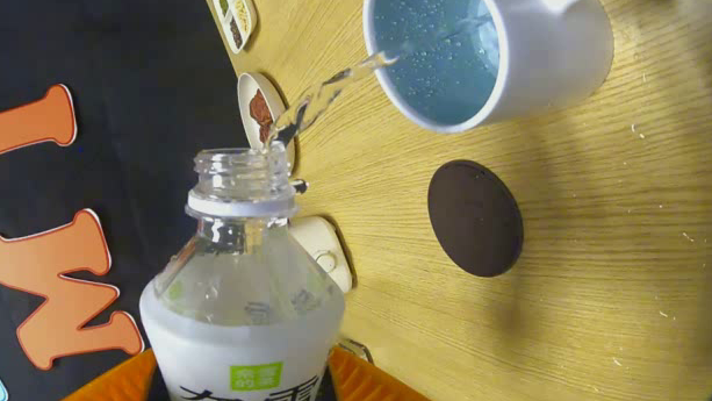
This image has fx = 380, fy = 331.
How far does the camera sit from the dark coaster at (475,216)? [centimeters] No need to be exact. 29 cm
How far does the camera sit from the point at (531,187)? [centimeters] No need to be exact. 24 cm
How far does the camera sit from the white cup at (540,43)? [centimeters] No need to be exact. 11 cm
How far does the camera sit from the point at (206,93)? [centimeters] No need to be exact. 74 cm
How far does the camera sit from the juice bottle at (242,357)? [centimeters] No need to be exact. 9 cm
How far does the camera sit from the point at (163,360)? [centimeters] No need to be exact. 9 cm
